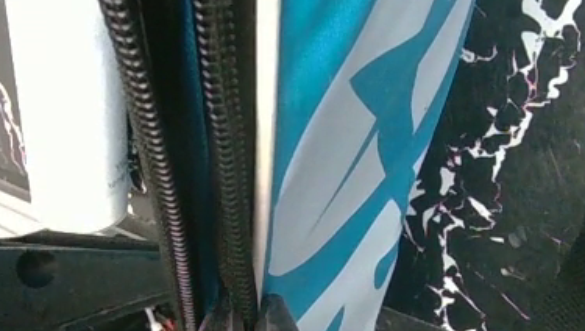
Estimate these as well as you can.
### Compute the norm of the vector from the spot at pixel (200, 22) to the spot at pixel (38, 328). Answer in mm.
84 millimeters

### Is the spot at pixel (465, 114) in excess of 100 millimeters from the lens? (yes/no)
yes

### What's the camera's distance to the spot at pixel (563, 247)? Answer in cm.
29.7 centimeters

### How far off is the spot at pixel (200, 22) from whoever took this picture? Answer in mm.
88 millimeters

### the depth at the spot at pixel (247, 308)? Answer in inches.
4.7 inches

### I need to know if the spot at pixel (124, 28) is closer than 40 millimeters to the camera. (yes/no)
no

